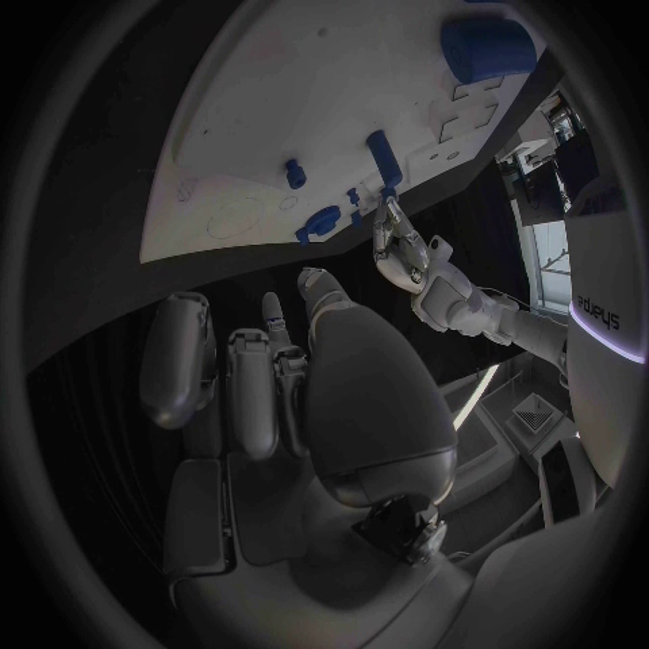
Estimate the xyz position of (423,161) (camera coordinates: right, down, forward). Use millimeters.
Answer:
(147, -185, 195)

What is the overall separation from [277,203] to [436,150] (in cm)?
21.5

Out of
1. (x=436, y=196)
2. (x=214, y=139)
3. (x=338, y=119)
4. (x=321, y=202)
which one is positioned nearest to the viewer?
(x=214, y=139)

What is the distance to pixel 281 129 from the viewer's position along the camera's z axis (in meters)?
0.079

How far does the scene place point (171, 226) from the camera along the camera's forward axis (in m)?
0.112

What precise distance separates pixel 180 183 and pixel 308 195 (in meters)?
0.121

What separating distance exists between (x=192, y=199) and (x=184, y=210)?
1.2 cm

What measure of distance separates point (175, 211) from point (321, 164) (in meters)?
0.121

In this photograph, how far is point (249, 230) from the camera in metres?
0.204

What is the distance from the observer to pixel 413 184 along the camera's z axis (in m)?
0.283

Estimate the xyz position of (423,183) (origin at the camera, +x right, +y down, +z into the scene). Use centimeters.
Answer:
(22.3, -24.2, 31.1)

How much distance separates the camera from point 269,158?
0.320 feet

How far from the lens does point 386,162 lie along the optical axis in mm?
114

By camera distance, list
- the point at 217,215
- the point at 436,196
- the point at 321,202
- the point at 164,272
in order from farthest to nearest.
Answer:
1. the point at 436,196
2. the point at 321,202
3. the point at 164,272
4. the point at 217,215

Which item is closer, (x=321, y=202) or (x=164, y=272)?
(x=164, y=272)

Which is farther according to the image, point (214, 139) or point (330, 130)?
point (330, 130)

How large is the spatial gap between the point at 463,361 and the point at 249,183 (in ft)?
4.992

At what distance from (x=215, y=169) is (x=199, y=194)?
0.040 m

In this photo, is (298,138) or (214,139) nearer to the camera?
(214,139)

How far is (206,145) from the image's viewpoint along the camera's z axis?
63 millimetres

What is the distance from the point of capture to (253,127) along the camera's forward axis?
0.228ft

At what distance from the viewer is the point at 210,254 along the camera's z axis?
20.5cm

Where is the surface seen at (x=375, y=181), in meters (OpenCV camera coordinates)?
(0.076, -0.156, 0.216)
